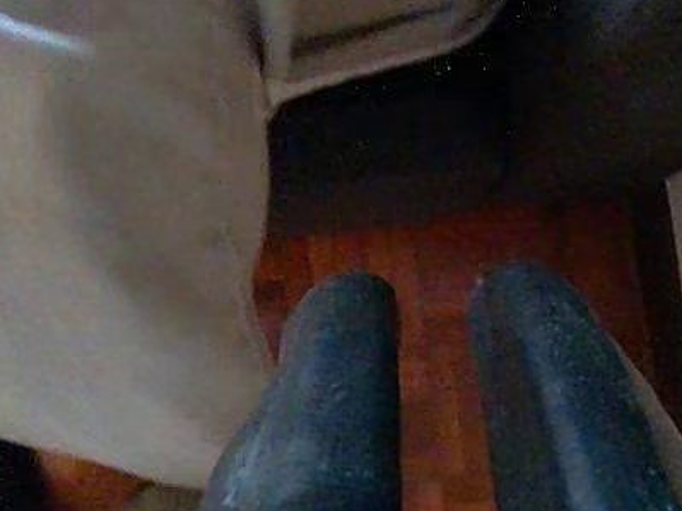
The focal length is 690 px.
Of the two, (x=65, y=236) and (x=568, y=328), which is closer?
(x=568, y=328)

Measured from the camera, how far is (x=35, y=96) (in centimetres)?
15.4

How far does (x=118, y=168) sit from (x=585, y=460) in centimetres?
13.9

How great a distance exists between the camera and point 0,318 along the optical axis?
0.174m

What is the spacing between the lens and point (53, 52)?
0.505 ft

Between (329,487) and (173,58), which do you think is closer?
(329,487)

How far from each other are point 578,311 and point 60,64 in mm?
127

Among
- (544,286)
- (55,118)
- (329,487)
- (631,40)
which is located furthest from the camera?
(631,40)

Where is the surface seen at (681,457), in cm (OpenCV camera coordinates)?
(3.2, 1.9, 6.0)

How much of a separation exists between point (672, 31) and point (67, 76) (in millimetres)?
203

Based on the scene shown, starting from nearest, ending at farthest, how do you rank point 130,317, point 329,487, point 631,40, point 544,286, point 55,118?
point 329,487 → point 544,286 → point 55,118 → point 130,317 → point 631,40

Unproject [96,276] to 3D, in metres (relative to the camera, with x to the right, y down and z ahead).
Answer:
(-0.058, 0.005, 0.171)

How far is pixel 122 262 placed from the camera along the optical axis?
0.568ft

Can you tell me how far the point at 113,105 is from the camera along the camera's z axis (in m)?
0.164

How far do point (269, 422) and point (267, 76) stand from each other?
0.175 m

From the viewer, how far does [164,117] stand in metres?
0.175

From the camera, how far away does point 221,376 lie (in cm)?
20.3

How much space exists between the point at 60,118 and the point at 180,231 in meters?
0.041

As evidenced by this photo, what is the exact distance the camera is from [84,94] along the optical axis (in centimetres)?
15.9

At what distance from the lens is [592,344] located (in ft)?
0.226

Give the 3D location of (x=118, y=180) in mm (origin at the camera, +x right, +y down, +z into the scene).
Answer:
(-52, -18, 169)

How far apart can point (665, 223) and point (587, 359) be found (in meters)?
0.676

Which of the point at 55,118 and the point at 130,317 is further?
the point at 130,317
